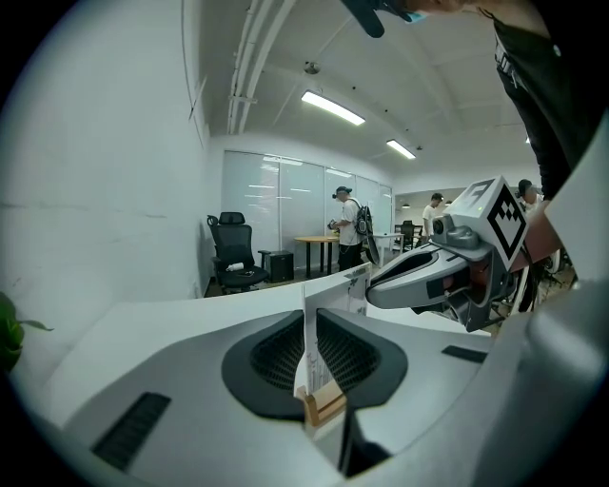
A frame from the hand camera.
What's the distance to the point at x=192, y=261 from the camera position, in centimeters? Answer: Roughly 134.6 cm from the viewpoint.
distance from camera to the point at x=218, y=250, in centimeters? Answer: 162.5 cm from the camera.
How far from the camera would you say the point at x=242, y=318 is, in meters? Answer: It's roughly 0.366 m from the lens.
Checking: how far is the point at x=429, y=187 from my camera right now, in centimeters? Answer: Somewhere near 361.4 cm.
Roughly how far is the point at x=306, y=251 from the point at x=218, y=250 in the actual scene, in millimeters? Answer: roughly 1504 mm
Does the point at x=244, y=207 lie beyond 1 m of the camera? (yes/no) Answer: yes
